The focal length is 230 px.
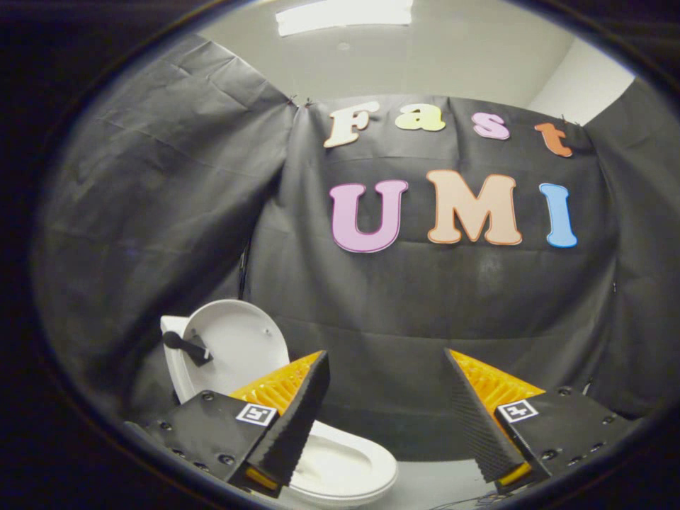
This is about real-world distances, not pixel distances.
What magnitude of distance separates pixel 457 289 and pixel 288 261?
0.608 m

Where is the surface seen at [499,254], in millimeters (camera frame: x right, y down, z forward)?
(491, -6, 597)

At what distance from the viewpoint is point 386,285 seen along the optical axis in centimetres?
71.8

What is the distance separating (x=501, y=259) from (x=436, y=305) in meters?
0.270

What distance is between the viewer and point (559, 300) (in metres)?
0.487

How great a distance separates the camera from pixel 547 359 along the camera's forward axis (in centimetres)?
45.2

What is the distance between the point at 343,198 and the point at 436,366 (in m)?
0.741

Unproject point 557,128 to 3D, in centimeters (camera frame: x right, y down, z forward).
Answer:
(100.0, -76.8, 57.2)

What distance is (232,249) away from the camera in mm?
858

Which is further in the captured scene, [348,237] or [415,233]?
[348,237]

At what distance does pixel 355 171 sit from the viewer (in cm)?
85.7

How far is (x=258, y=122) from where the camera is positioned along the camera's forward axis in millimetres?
908

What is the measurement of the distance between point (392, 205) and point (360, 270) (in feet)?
0.898

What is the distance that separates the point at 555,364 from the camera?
429 millimetres

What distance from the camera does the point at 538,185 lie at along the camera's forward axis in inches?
23.02

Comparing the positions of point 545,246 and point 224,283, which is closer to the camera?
point 545,246

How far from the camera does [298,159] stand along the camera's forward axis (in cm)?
98.2

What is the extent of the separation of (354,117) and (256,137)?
468 millimetres

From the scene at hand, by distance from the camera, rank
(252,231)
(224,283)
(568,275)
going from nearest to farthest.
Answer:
1. (568,275)
2. (224,283)
3. (252,231)

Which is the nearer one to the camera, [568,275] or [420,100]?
[568,275]

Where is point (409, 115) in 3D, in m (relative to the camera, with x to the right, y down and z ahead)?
(0.266, -0.733, 0.835)

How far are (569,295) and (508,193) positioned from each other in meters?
0.469

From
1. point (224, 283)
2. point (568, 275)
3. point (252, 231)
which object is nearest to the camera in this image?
point (568, 275)
